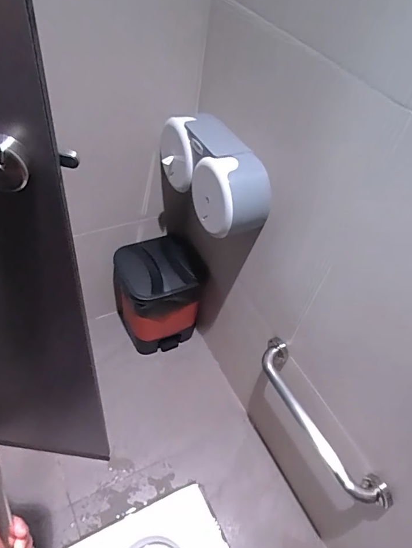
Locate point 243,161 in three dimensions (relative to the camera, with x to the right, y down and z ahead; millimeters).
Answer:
(87, -261, 926)

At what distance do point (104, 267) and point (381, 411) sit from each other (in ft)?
3.070

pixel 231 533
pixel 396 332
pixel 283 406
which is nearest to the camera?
pixel 396 332

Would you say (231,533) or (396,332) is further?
(231,533)

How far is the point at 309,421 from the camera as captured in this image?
34.74 inches

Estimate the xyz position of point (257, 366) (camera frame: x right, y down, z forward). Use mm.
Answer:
(171, 309, 1298)

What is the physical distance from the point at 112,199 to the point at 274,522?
1.041 meters

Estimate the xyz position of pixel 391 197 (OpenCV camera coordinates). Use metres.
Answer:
(0.364, -0.150, 0.782)

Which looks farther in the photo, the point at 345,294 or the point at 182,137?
the point at 182,137

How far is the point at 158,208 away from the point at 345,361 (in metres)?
0.728

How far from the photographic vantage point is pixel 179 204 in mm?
1233

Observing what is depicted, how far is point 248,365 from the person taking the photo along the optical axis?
1313mm

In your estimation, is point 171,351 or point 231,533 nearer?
point 231,533

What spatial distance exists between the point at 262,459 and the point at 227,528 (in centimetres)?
20.7

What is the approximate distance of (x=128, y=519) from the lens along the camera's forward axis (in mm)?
1052

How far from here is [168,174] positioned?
3.530 feet

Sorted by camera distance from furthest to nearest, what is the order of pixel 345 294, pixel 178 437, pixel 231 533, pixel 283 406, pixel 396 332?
pixel 178 437, pixel 231 533, pixel 283 406, pixel 345 294, pixel 396 332

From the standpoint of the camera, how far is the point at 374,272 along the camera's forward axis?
0.819 m

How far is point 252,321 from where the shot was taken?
123.4cm

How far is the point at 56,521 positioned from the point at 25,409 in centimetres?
32.5

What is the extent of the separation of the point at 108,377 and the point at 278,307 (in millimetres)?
625

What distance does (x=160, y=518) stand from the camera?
3.484 ft

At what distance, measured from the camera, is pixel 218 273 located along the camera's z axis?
4.195ft
